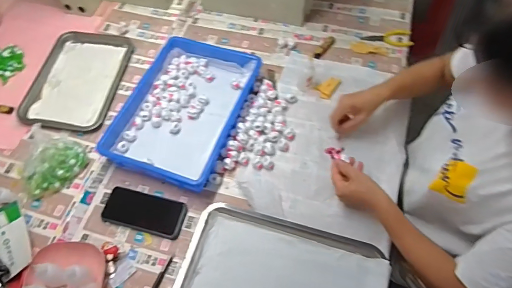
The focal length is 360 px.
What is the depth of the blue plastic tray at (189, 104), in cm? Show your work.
Opposite edges: (212, 44), (148, 176)
True size parallel to the image plane ≈ 32.7 cm
Size in pixels = √((212 - 148)² + (176 - 44)²) = 147 px
Depth = focal length · true size / size in pixels = 360 · 32.7 / 147 = 80.1 cm
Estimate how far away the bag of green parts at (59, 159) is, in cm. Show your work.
Opposite edges: (36, 126), (36, 200)
True size parallel to the image plane ≈ 16.2 cm
Size in pixels = 200 - 126 = 74 px
Depth = focal length · true size / size in pixels = 360 · 16.2 / 74 = 78.8 cm
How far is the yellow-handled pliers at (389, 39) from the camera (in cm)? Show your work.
Opposite edges: (362, 37), (411, 41)
True size parallel to the image plane ≈ 12.8 cm
Size in pixels = √((411 - 362)² + (41 - 37)²) = 49 px
Depth = focal length · true size / size in pixels = 360 · 12.8 / 49 = 94.0 cm
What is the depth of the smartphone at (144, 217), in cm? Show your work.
Opposite edges: (106, 201), (183, 223)
True size parallel to the image plane ≈ 16.3 cm
Size in pixels = √((183 - 106)² + (223 - 201)²) = 80 px
Depth = focal length · true size / size in pixels = 360 · 16.3 / 80 = 73.3 cm
